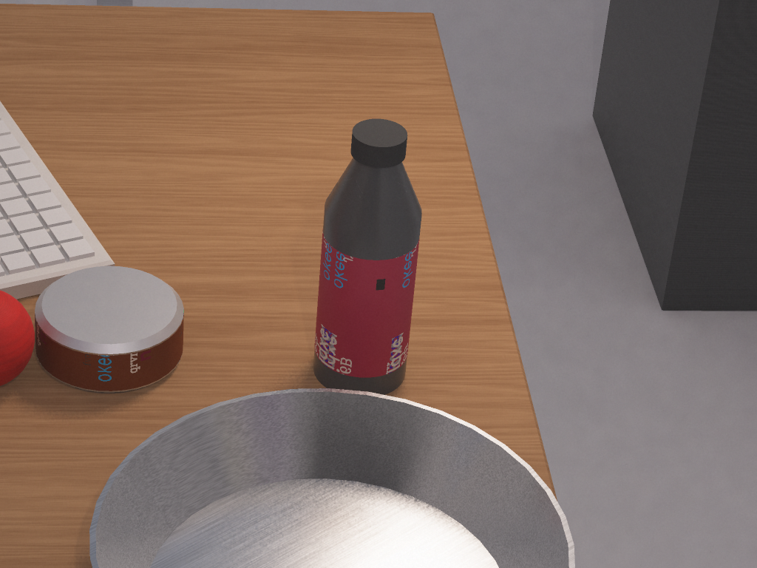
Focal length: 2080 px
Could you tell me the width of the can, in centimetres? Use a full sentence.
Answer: The estimated width of the can is 8.3 cm.
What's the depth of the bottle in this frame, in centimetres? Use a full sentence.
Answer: Measured from the camera, the bottle is 114.1 cm away.
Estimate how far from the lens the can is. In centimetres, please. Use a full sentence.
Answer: The camera is separated from the can by 117.1 cm.
